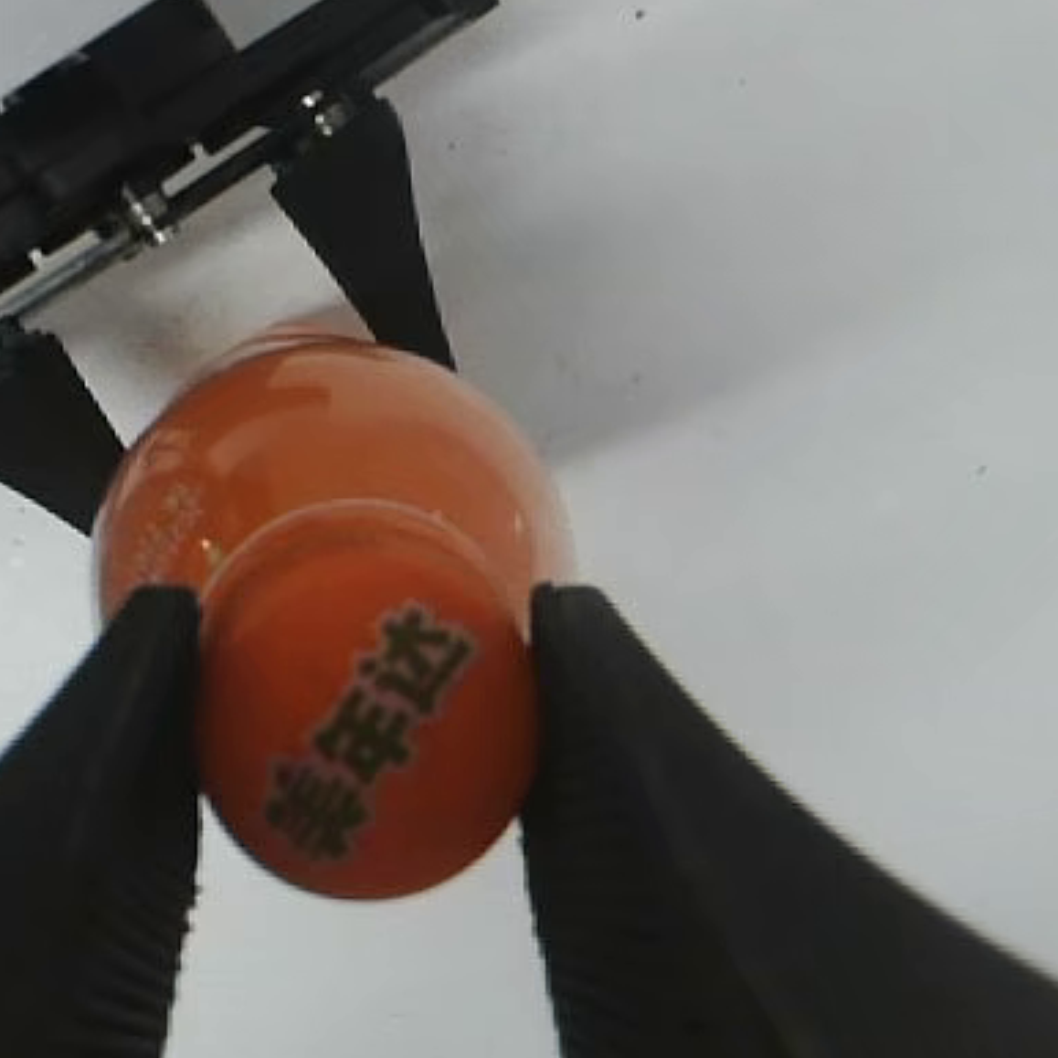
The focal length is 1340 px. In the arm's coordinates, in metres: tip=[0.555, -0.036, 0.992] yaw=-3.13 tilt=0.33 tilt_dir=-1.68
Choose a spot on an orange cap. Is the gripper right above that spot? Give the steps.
Orange cap: at (365, 733)
Going straight down, the gripper lands at: (369, 699)
Error right in the image ≈ -0.002 m
Error up in the image ≈ 0.003 m
Image right, in the arm's axes = (cos(yaw), sin(yaw)) = (cos(-3.13), sin(-3.13)) = (-1.000, -0.012)
Image up, in the arm's axes = (-sin(yaw), cos(yaw)) = (0.012, -1.000)
Move = error right × image right + error up × image up = -0.002 × (-1.000, -0.012) + 0.003 × (0.012, -1.000) = (0.002, -0.003) m
New position = tip + move = (0.555, -0.036) + (0.002, -0.003) = (0.557, -0.039) m
Distance to move = √(0.002² + (-0.003)²) = 0.004 m
Lined up (within 0.02 m)? 0.004 < 0.02, so yes
